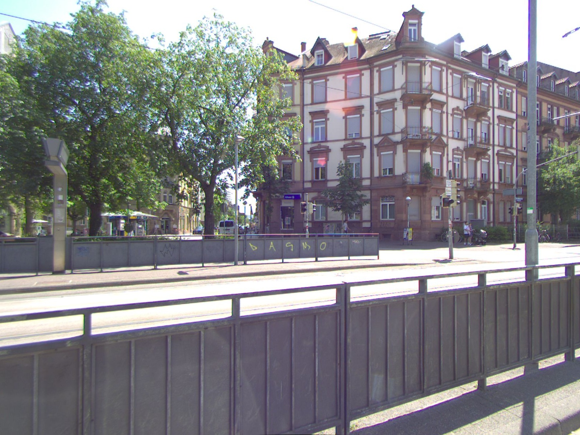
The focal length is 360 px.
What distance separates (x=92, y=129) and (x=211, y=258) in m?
14.5

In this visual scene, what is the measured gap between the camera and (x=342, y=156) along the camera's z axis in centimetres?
3314

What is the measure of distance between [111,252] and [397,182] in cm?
2480

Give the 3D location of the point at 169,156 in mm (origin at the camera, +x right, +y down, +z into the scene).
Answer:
(-6250, -3084, 18886)

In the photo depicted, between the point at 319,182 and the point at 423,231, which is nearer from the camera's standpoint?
the point at 423,231

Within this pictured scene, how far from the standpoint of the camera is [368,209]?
32.1 metres

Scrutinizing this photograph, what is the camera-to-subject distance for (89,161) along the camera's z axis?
18207 mm

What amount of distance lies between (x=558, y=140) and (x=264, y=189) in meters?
35.4

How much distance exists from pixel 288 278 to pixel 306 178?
2577cm

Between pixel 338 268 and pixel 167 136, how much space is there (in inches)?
487

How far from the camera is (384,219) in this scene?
1224 inches

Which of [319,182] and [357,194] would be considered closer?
[357,194]

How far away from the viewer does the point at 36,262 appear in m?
9.61

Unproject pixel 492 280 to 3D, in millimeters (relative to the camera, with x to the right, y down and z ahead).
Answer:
(5272, 1573, 9073)

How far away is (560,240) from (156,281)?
106 ft

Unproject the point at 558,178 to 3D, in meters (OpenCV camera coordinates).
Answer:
(24.56, -3.43, 31.78)

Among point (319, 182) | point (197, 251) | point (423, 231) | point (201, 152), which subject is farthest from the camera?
point (319, 182)

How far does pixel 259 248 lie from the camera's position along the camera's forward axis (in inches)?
490

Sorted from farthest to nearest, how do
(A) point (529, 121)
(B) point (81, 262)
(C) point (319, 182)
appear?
(C) point (319, 182) > (B) point (81, 262) > (A) point (529, 121)

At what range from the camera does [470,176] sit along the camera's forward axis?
111 ft

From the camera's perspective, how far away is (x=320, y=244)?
1360 centimetres

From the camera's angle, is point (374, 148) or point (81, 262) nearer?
point (81, 262)

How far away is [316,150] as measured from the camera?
3429 centimetres
